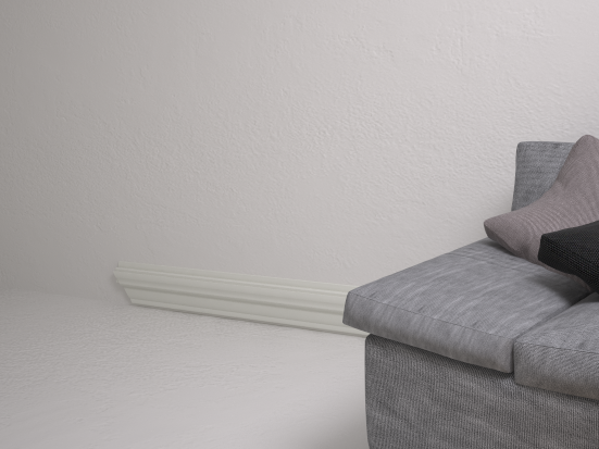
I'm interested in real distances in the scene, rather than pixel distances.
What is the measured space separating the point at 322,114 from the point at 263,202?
46cm

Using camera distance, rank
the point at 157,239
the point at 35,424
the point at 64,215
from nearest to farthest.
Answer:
the point at 35,424 → the point at 157,239 → the point at 64,215

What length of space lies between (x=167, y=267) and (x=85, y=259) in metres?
0.52

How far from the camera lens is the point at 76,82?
4.32 m

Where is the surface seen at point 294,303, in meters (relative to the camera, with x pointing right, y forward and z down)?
(-0.02, 3.75, 0.30)

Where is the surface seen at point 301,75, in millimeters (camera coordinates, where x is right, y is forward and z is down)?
(8, 3590, -556)

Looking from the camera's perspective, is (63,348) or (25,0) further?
(25,0)

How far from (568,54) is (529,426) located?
1422 mm

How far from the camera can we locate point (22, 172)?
4646 mm

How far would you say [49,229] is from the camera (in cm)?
459

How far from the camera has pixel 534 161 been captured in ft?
9.02

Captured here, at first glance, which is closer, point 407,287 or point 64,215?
point 407,287

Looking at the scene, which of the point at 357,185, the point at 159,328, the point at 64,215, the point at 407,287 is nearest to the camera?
the point at 407,287

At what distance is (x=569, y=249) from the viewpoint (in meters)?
2.17

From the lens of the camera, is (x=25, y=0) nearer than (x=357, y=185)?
No

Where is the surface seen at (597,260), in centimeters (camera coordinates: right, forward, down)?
(67, 212, 8)

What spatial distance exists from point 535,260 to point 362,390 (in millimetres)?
834

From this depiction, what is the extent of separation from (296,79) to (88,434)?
1486mm

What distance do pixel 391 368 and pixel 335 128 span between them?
1.54 m

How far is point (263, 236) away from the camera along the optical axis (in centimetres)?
383

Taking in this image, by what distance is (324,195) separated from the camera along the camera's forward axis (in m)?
3.62

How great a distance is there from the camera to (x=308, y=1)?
3.52 meters

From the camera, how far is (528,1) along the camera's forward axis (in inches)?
118
